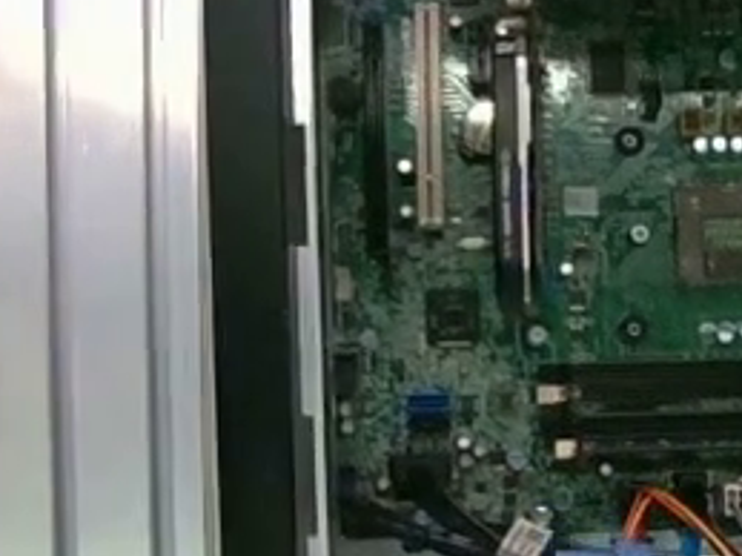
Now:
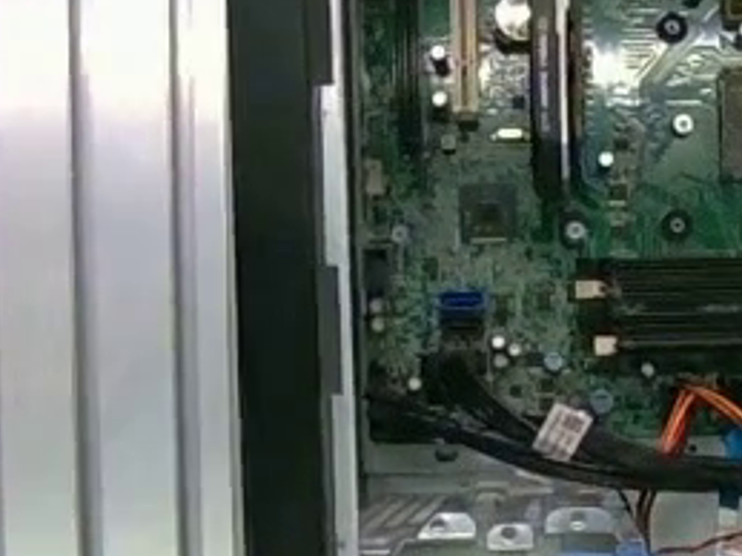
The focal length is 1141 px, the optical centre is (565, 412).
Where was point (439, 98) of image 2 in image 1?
[406, 208]
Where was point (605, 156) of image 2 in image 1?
[566, 264]
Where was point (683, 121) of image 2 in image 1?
[640, 231]
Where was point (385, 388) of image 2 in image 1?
[355, 488]
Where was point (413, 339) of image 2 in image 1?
[382, 438]
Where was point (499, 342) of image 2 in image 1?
[465, 442]
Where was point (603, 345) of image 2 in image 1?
[563, 448]
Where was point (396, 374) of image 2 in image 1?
[365, 472]
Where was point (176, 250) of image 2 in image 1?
[151, 349]
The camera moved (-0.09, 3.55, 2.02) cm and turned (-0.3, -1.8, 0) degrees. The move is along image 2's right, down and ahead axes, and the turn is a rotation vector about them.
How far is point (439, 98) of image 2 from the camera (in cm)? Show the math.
Match in image 1: (406, 208)
Lens distortion: small
Without the rotation = (406, 208) rotated by (0.3, 1.8, 0) degrees = (442, 203)
Disparity in y = 203 - 98 = 105 px
Pixels from centre = 203 - 412 = -209 px
Depth = (focal length * move down - pixels from centre * move ahead) / disparity = (1141 * 3.55 - (-209) * 2.02) / 105 = (4050.55 - (-422.18)) / 105 = 4472.73 / 105 = 42.6 cm
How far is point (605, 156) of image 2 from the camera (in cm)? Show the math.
Match in image 1: (566, 264)
Lens distortion: small
Without the rotation = (566, 264) rotated by (0.3, 1.8, 0) degrees = (602, 258)
Disparity in y = 258 - 156 = 102 px
Pixels from centre = 258 - 412 = -154 px
Depth = (focal length * move down - pixels from centre * move ahead) / disparity = (1141 * 3.55 - (-154) * 2.02) / 102 = (4050.55 - (-311.08)) / 102 = 4361.63 / 102 = 42.8 cm
